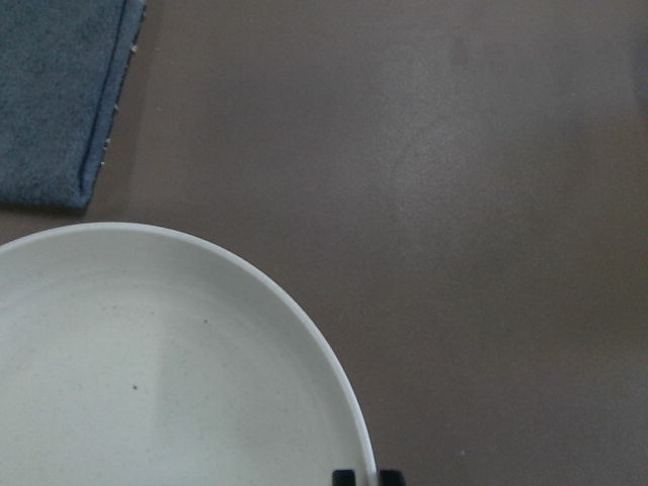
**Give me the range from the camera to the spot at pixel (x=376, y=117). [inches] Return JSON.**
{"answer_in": 8.5}

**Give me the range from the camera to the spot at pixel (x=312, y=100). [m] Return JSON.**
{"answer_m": 0.221}

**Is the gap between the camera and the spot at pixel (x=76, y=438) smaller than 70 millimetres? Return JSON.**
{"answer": false}

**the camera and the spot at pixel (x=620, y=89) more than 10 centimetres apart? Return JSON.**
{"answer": true}

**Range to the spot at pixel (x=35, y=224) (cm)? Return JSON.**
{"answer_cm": 21.1}

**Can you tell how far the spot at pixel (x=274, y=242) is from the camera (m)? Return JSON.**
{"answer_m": 0.203}

